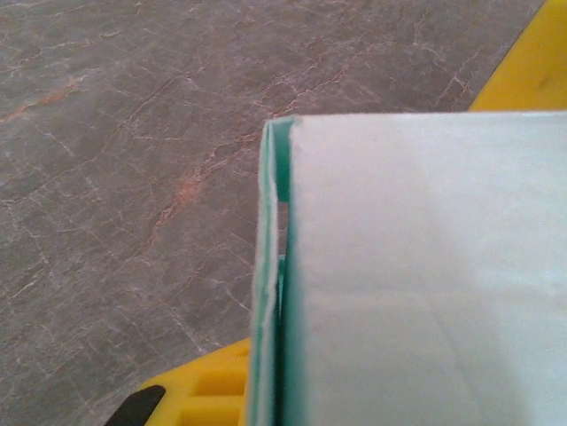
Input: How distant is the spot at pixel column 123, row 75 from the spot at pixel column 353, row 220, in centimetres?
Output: 19.6
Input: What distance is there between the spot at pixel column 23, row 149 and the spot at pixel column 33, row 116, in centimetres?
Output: 2.4
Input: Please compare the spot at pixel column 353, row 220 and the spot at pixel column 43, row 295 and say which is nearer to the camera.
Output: spot at pixel column 353, row 220
